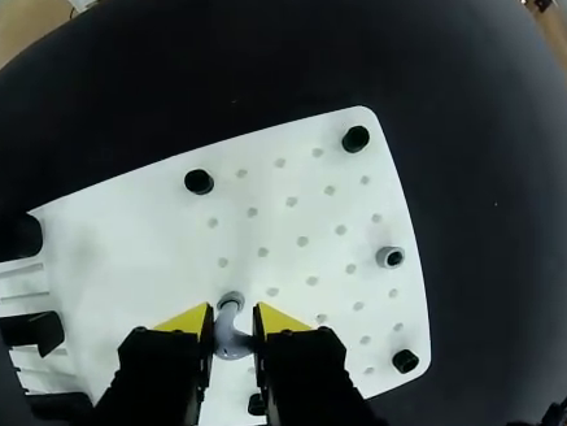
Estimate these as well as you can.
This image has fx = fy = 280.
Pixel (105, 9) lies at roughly 149 millimeters from the camera.
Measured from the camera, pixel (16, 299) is 118 millimeters away.
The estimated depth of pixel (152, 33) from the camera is 146 millimeters.
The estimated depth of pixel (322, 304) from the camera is 129 millimeters.
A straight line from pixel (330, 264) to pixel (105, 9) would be 262 millimeters long.
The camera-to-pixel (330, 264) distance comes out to 131 millimeters.
